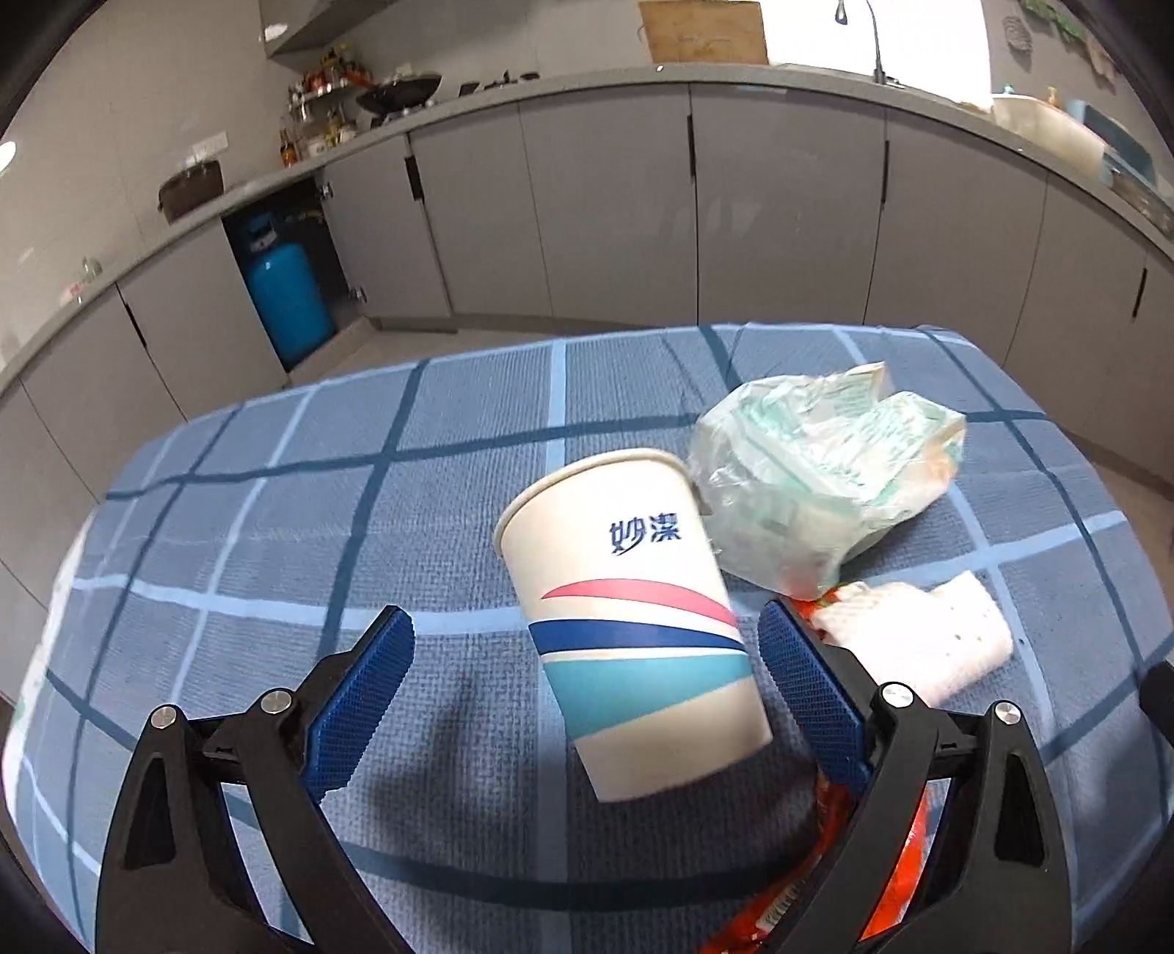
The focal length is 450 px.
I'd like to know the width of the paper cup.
53 millimetres or so.

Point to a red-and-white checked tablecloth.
This photo doesn't show any red-and-white checked tablecloth.

